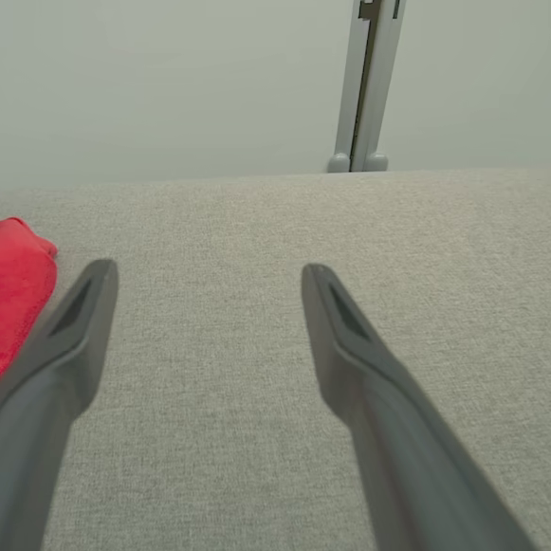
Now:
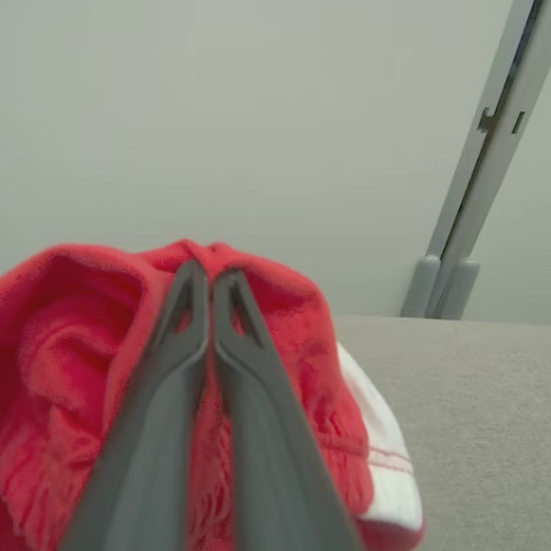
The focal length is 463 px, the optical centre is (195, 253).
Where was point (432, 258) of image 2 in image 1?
[342, 156]
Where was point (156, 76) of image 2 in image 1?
out of view
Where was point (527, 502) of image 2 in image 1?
[332, 260]
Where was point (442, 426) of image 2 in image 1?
[270, 222]
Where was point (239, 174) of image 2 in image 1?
[140, 88]
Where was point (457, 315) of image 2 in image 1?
hidden
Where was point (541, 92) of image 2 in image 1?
out of view
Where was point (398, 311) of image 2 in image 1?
hidden
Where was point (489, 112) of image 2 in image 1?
out of view
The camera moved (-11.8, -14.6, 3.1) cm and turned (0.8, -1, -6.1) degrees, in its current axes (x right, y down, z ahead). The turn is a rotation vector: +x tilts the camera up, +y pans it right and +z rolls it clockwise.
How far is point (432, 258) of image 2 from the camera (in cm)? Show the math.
Same point in image 1: (342, 156)
Lens distortion: small
Without the rotation = (342, 156) rotated by (-0.8, 1, 6.1) degrees = (360, 179)
Parallax in y = 179 - 258 = -79 px
Pixels from centre = 179 - 253 = -74 px
Depth = (focal length * move down - pixels from centre * move ahead) / parallax = (463 * (-14.6) - (-74) * 3.1) / (-79) = (-6759.8 - (-229.4)) / (-79) = -6530.4 / (-79) = 82.7 cm
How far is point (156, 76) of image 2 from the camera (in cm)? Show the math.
Same point in image 1: out of view, so can't triangulate
Depth ≈ 66.4 cm
